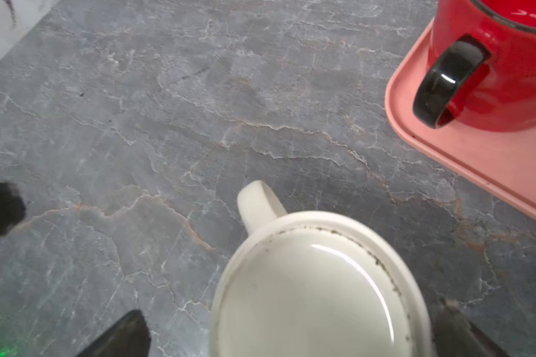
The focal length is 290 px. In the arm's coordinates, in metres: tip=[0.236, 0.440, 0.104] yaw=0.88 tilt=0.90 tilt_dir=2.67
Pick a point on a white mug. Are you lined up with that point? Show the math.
White mug: pixel (316, 323)
Spot straight below the gripper: (295, 323)
Error right in the image ≈ 0.008 m
Error up in the image ≈ 0.000 m
Image right, in the arm's axes = (cos(yaw), sin(yaw)) = (cos(0.88), sin(0.88)) = (0.637, 0.771)
Image up, in the arm's axes = (-sin(yaw), cos(yaw)) = (-0.771, 0.637)
Move = error right × image right + error up × image up = 0.008 × (0.637, 0.771) + 0.000 × (-0.771, 0.637) = (0.005, 0.006) m
Target = tip + move = (0.236, 0.440) + (0.005, 0.006) = (0.241, 0.446) m
Length of the move = √(0.005² + 0.006²) = 0.008 m
Lined up (within 0.02 m)? 0.008 < 0.02, so yes
